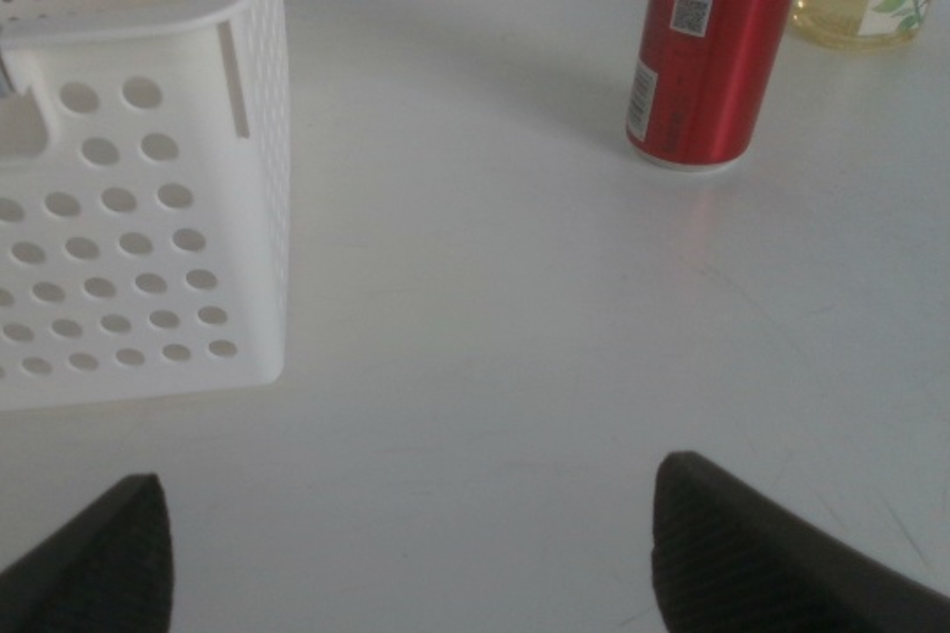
Q: I need the approach-axis distance from the fingertips to the slim red soda can located at (713, 37). No need to be exact.
A: I'd say 243 millimeters.
Q: What is the up/down distance the TCP must travel in the tool frame to align with the white perforated plastic basket located at (60, 213)? No need to be exact.
A: Roughly 17 millimeters up.
Q: Is the gripper to the left of the slim red soda can located at (713, 37) in the image? Return a boolean.
A: true
Q: How much approach distance remains between the fingertips and the white perforated plastic basket located at (60, 213)? No need to be exact.
A: 127 millimeters more.
